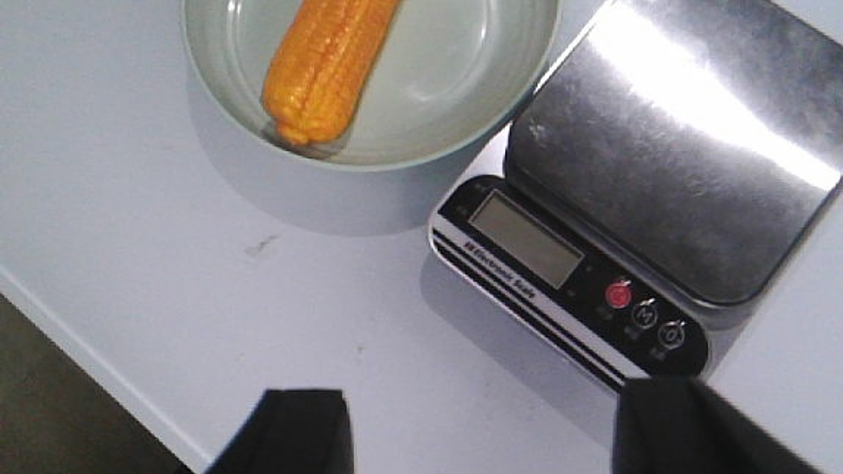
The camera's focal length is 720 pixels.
Does the scale surpass 9 cm in width?
(A) Yes
(B) No

A

Depth check: which is nearer the camera, the pale green plate or the scale?
(A) the scale
(B) the pale green plate

A

The scale: how long?
(A) 90.7 cm
(B) 19.6 cm
(C) 42.2 cm
(D) 9.1 cm

B

What distance is there between the corn at <325, 57> and the scale at <635, 212>?
(A) 36.5 cm
(B) 24.4 cm
(C) 16.4 cm

C

